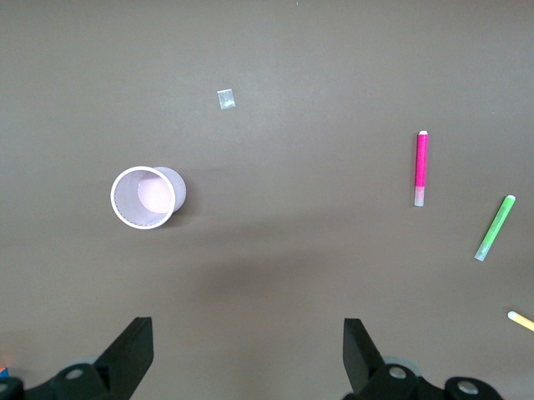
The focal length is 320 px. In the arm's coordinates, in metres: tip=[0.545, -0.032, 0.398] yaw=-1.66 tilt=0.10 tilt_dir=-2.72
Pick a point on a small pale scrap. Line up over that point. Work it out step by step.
Small pale scrap: pixel (227, 102)
Going straight down, the gripper lands at: (252, 199)
Gap right in the image ~ -0.038 m
Gap up in the image ~ 0.163 m
Image right, in the arm's axes = (cos(yaw), sin(yaw)) = (cos(-1.66), sin(-1.66)) = (-0.089, -0.996)
Image up, in the arm's axes = (-sin(yaw), cos(yaw)) = (0.996, -0.089)
Move = gap right * image right + gap up * image up = -0.038 * (-0.089, -0.996) + 0.163 * (0.996, -0.089) = (0.166, 0.023) m
Target = tip + move = (0.545, -0.032) + (0.166, 0.023) = (0.711, -0.009) m
Distance to move = sqrt(0.166**2 + 0.023**2) = 0.168 m
Lined up before the move (within 0.02 m)? 0.168 >= 0.02, so no
